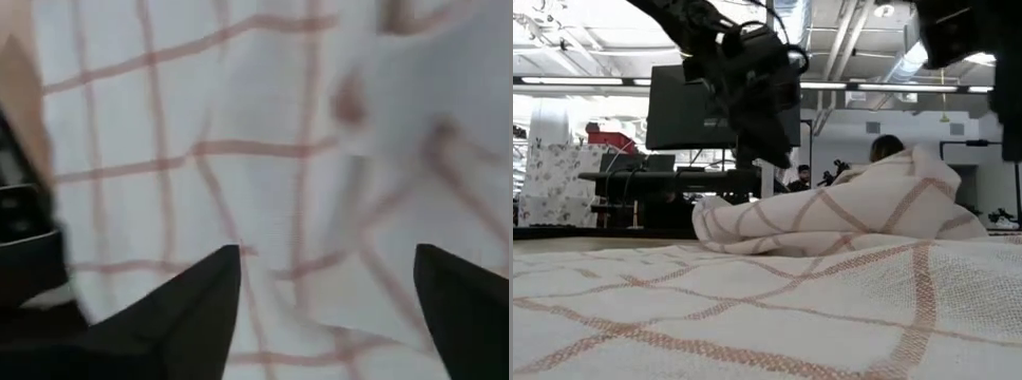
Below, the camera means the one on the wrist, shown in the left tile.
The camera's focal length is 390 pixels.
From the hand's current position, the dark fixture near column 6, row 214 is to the left.
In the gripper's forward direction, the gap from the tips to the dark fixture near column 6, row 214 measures 153 millimetres.
